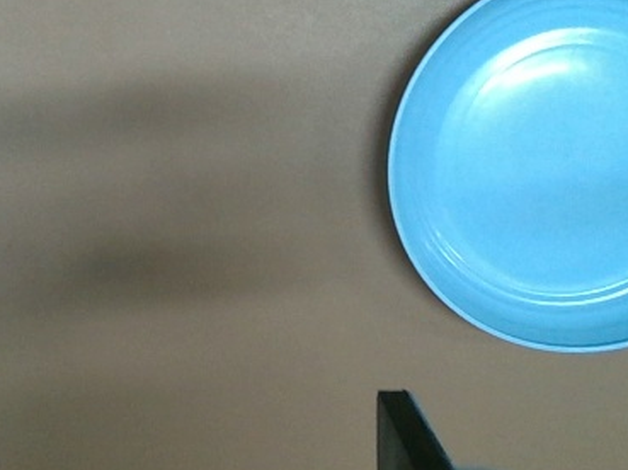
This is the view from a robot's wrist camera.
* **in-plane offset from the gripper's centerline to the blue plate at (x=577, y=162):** 7.7 in right and 1.5 in up
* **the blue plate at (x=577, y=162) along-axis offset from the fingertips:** 7.1 in
